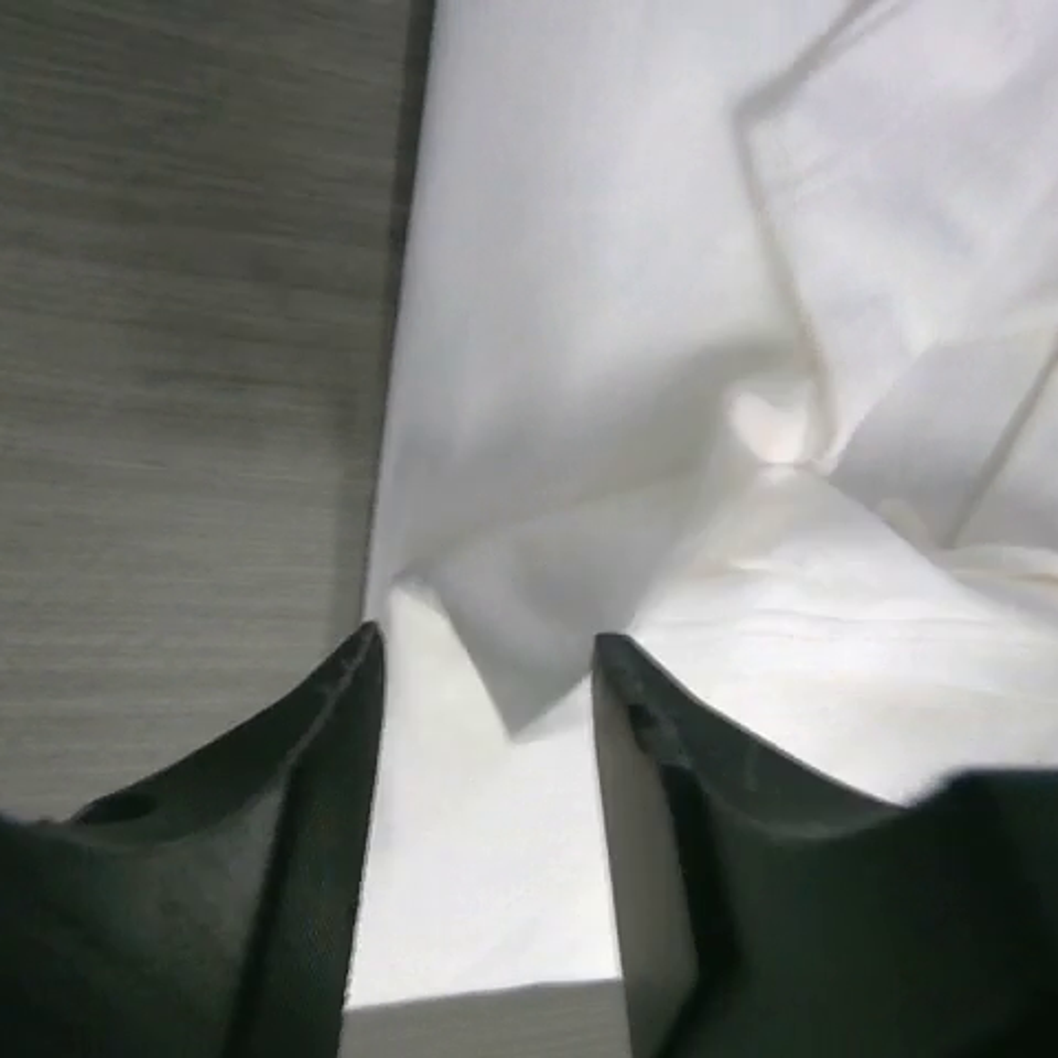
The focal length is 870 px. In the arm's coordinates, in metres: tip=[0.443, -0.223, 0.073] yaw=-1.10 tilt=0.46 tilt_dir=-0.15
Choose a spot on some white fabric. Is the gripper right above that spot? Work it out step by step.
White fabric: at (787, 446)
Going straight down, the gripper lands at: (429, 505)
Offset right in the picture ≈ 0.082 m
Offset up in the picture ≈ 0.010 m
Picture right, in the arm's axes = (cos(yaw), sin(yaw)) = (cos(-1.10), sin(-1.10)) = (0.454, -0.891)
Picture up, in the arm's axes = (-sin(yaw), cos(yaw)) = (0.891, 0.454)
Move = offset right * picture right + offset up * picture up = 0.082 * (0.454, -0.891) + 0.010 * (0.891, 0.454) = (0.046, -0.069) m
Target = tip + move = (0.443, -0.223) + (0.046, -0.069) = (0.489, -0.292) m
Length of the move = sqrt(0.046^2 + (-0.069)^2) = 0.083 m
Lined up (within 0.02 m)? 0.083 >= 0.02, so no
